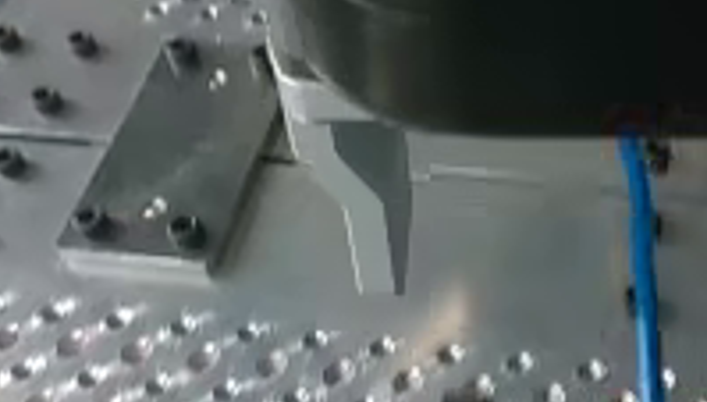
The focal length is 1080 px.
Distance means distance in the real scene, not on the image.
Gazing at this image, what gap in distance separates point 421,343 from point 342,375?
0.02m

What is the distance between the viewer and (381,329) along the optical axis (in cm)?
31.5

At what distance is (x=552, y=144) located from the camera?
0.35 meters

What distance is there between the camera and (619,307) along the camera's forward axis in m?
0.31

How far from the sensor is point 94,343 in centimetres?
32.9

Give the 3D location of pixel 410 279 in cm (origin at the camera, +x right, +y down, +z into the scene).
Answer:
(1.7, 2.4, 32.6)

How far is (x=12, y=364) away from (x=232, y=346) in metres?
0.06

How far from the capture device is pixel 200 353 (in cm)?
32.0

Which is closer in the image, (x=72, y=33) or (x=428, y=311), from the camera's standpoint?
(x=428, y=311)

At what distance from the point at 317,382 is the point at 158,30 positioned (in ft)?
0.57

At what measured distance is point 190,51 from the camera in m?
0.40

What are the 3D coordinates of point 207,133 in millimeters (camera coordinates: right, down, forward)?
(-48, -23, 374)

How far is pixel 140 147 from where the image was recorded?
374mm

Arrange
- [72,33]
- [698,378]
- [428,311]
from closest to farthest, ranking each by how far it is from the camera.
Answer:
[698,378] → [428,311] → [72,33]

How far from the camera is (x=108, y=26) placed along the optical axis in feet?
1.40

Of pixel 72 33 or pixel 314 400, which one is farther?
pixel 72 33

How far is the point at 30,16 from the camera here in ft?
1.43

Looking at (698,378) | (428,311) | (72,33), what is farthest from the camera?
(72,33)

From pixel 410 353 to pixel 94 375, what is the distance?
0.297 feet

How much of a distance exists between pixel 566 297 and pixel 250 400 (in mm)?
95

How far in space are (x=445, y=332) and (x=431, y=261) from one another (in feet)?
0.09

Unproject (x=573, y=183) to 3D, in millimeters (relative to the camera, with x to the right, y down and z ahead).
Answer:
(70, -6, 340)

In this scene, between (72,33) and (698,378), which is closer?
(698,378)
